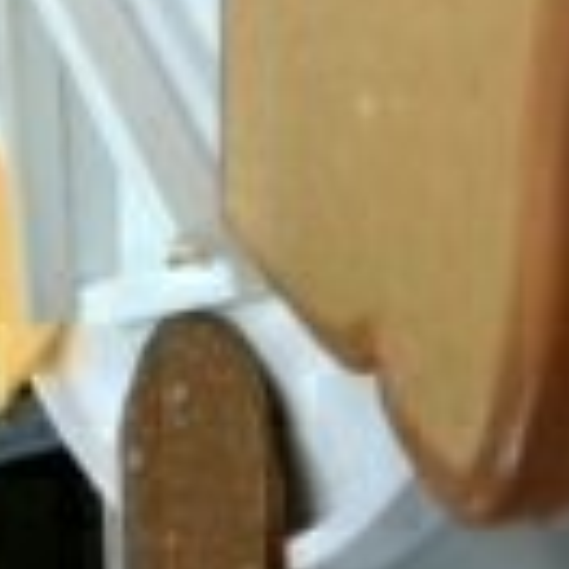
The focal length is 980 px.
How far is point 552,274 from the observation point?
69 millimetres

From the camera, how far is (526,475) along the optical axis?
0.074 meters

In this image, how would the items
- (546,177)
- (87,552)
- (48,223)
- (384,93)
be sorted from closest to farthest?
(546,177) < (384,93) < (48,223) < (87,552)

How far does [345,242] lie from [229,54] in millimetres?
42

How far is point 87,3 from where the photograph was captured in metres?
0.165

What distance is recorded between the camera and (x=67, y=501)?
736 mm

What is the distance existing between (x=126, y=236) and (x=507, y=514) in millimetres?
148

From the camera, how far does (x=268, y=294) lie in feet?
0.524

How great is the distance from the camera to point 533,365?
2.80 inches

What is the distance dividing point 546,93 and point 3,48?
0.494 ft

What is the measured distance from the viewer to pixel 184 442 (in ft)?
0.617

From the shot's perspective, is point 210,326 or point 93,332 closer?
point 210,326

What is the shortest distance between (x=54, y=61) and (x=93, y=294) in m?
0.050

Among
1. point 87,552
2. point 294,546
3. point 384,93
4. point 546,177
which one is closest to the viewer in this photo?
point 546,177

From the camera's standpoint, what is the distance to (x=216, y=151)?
0.151m

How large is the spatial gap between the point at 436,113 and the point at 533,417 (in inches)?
1.04

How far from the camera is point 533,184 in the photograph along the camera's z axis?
0.069 m

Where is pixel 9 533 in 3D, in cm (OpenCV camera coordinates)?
(-20.2, 18.4, 72.9)

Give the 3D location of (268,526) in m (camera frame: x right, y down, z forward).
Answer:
(-0.003, 0.039, 0.155)

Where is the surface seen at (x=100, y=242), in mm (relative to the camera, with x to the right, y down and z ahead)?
(-40, -9, 217)

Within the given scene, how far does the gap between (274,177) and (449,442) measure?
0.048 m

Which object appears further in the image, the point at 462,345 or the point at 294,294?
the point at 294,294

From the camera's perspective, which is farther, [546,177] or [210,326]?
[210,326]
